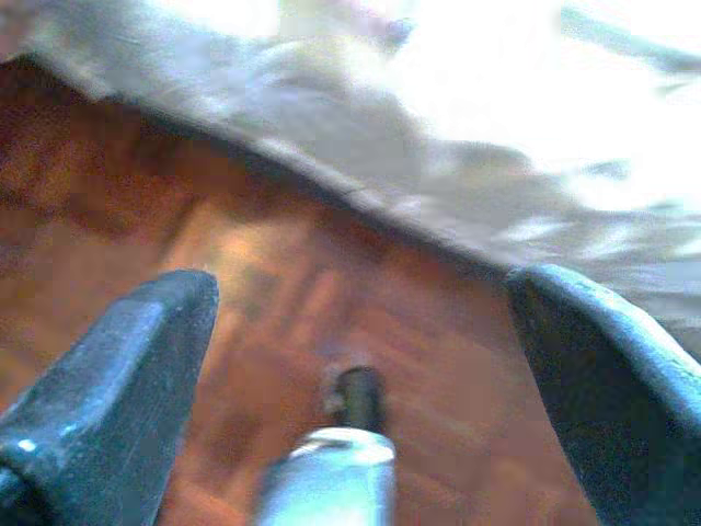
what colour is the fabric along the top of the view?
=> white, greyish in the shadows
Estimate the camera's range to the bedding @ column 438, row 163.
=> 32.7 cm
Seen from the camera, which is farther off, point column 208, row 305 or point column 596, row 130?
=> Point column 596, row 130
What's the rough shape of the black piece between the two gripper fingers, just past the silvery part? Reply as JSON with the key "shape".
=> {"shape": "cylinder"}
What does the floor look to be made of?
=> wood
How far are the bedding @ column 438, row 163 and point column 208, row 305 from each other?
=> 26.4 cm
